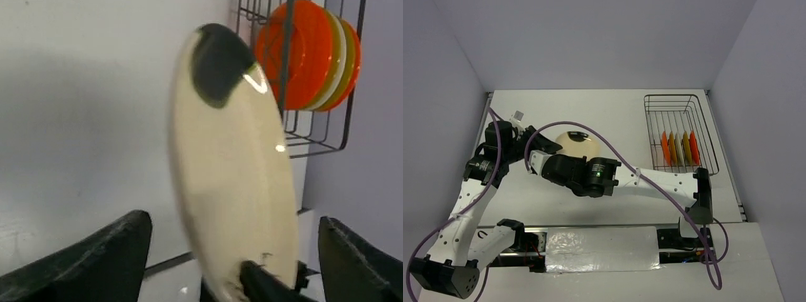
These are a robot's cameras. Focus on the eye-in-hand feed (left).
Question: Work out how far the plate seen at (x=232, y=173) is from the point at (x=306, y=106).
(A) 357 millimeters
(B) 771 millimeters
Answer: A

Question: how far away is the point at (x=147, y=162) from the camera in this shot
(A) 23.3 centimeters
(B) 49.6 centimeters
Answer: B

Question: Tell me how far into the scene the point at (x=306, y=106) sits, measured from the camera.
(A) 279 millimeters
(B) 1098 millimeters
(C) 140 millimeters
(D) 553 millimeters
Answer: D

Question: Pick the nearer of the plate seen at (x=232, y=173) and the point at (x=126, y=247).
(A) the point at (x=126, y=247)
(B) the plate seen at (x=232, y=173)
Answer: A

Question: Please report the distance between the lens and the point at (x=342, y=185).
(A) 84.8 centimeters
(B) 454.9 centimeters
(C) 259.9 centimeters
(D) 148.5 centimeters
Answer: A

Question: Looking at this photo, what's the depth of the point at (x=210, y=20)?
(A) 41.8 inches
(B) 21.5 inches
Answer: B

